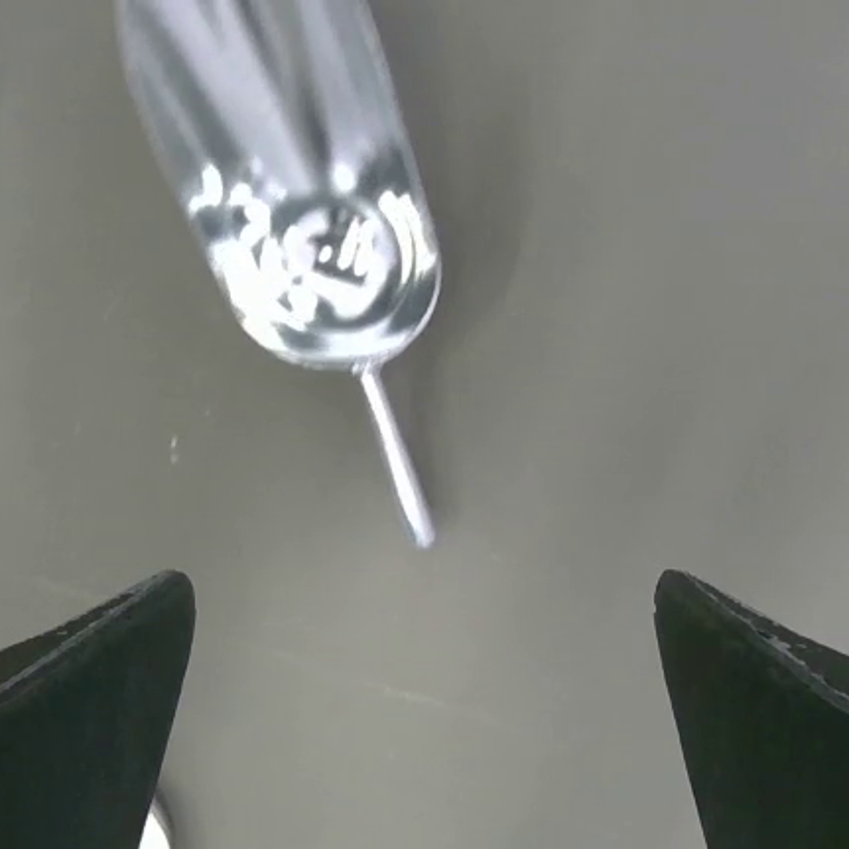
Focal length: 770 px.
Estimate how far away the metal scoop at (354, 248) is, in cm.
23.3
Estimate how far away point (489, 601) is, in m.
0.27
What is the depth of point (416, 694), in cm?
27.9
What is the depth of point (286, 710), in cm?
27.6
